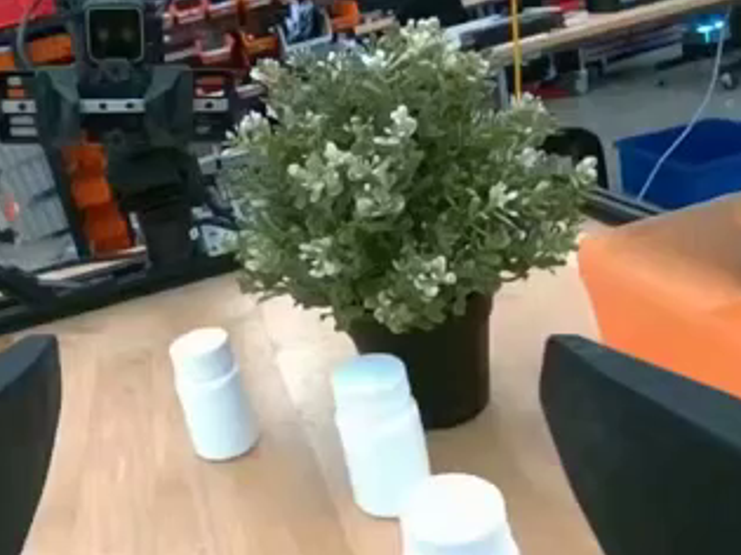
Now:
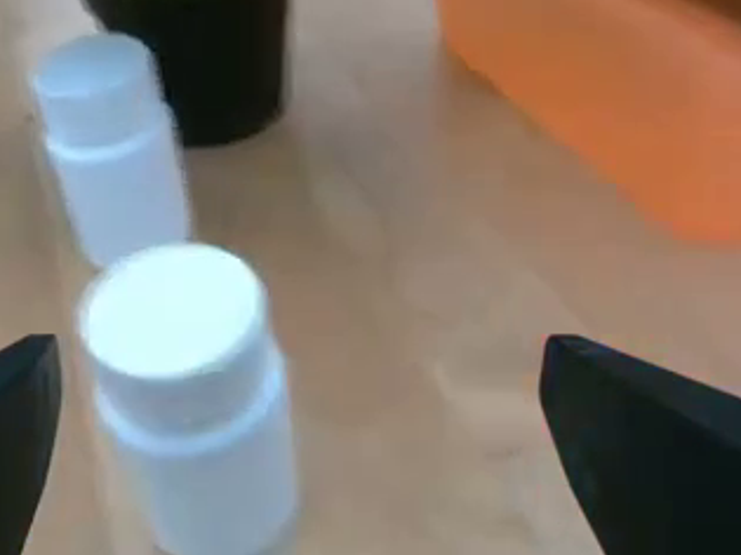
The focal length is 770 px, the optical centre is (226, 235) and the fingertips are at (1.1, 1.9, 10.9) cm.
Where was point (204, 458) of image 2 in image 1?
out of view
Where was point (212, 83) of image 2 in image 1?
[439, 385]
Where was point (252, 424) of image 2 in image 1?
out of view
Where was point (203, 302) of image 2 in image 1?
[470, 506]
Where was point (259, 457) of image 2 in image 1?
out of view
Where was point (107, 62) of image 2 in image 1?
[382, 371]
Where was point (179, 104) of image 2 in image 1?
[420, 399]
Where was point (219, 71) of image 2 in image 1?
[443, 377]
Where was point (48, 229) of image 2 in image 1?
[326, 488]
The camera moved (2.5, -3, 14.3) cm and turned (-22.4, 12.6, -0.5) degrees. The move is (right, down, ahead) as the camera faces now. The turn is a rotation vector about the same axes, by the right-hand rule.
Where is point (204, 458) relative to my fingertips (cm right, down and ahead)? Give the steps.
In image 1: out of view, so can't triangulate
Depth by eye ≈ 14.9 cm
Right of the camera = (x − centre x) × depth / focal length = (204 − 226) × 14.9 / 770 = -0.4 cm
Down from the camera = (y − centre y) × depth / focal length = (458 − 235) × 14.9 / 770 = 4.3 cm
From the fingertips = (right, down, depth) − fingertips = (-0.4, 4.3, 14.9) − (1.1, 1.9, 10.9) = (-1.5, 2.4, 4.0) cm
If I closed now, would that point be between the fingertips? no
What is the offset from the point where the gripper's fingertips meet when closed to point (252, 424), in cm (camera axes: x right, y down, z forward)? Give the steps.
In image 1: out of view, so can't triangulate
Depth by eye ≈ 15.0 cm
Right of the camera = (x − centre x) × depth / focal length = (252 − 226) × 15.0 / 770 = 0.5 cm
Down from the camera = (y − centre y) × depth / focal length = (424 − 235) × 15.0 / 770 = 3.7 cm
From the fingertips = (right, down, depth) − fingertips = (0.5, 3.7, 15.0) − (1.1, 1.9, 10.9) = (-0.6, 1.8, 4.1) cm
If I closed now, would that point be between the fingertips? no
